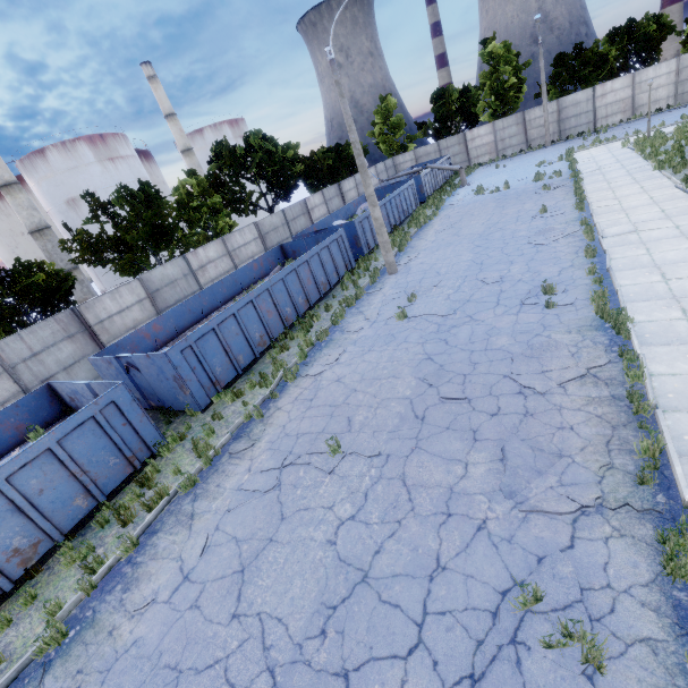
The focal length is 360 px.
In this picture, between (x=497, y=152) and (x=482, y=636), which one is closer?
(x=482, y=636)

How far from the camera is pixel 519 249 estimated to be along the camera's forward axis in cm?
1426

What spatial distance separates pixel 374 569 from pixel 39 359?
14.4 metres

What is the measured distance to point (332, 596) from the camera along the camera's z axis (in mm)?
5240

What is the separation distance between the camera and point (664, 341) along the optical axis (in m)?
7.31

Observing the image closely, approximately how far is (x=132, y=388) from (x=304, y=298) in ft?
23.7

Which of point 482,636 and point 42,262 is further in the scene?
point 42,262

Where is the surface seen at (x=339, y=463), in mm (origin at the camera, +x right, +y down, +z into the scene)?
(-83, 2441, 7488)

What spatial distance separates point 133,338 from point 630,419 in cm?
1490

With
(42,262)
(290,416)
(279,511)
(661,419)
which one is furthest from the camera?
(42,262)

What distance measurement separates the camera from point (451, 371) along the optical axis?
350 inches

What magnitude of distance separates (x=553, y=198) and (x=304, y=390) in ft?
56.9

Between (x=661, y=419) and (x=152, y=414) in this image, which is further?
(x=152, y=414)

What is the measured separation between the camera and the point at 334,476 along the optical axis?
7.21m

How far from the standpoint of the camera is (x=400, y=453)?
281 inches

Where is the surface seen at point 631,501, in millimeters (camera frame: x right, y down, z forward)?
(3932, 2146, 4905)

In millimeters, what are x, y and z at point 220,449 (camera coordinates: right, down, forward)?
(-3095, 2648, 9223)

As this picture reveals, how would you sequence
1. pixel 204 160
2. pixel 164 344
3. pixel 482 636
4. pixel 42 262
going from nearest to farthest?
pixel 482 636 → pixel 164 344 → pixel 42 262 → pixel 204 160

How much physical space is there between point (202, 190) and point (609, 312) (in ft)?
83.7

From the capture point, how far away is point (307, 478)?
7406 mm

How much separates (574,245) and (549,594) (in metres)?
12.3

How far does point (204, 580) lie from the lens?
6.19 m

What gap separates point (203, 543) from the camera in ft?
22.3
